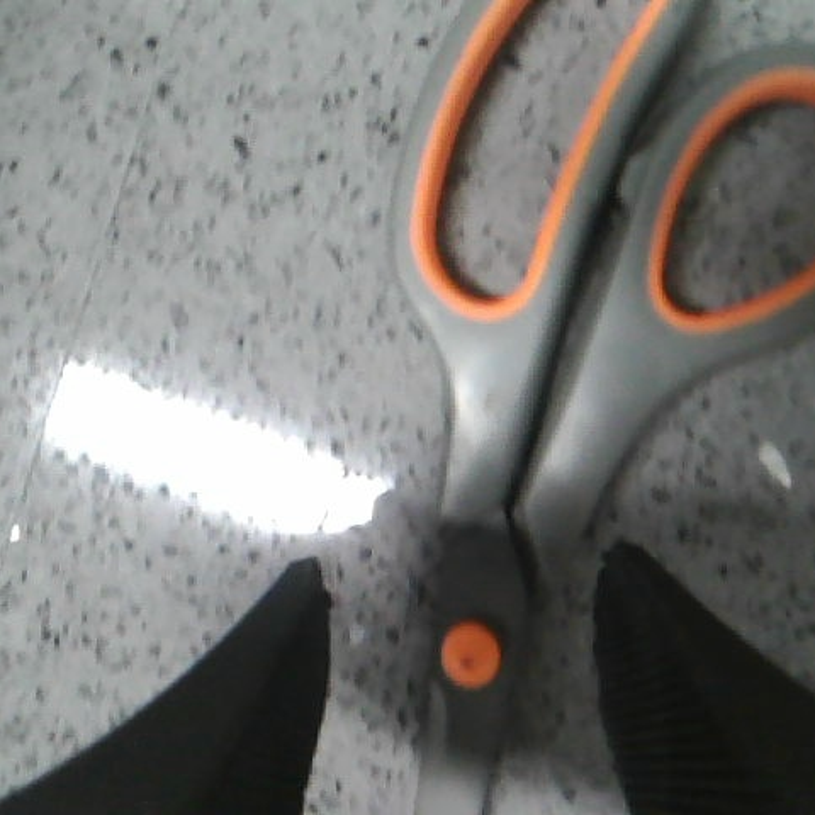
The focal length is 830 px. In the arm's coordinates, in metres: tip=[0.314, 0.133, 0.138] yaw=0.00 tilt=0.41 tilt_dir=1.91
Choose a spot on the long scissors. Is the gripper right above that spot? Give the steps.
Long scissors: pixel (537, 449)
Going straight down, the gripper lands at: (489, 582)
Error right in the image: about 0.009 m
Error up in the image: about 0.022 m
Image right, in the arm's axes = (cos(yaw), sin(yaw)) = (cos(0.00), sin(0.00)) = (1.000, 0.000)
Image up, in the arm's axes = (-sin(yaw), cos(yaw)) = (0.000, 1.000)
Move = error right * image right + error up * image up = 0.009 * (1.000, 0.000) + 0.022 * (0.000, 1.000) = (0.009, 0.022) m
Goal = tip + move = (0.314, 0.133) + (0.009, 0.022) = (0.323, 0.155) m
Distance to move = sqrt(0.009^2 + 0.022^2) = 0.024 m
Lined up (within 0.02 m)? 0.024 >= 0.02, so no
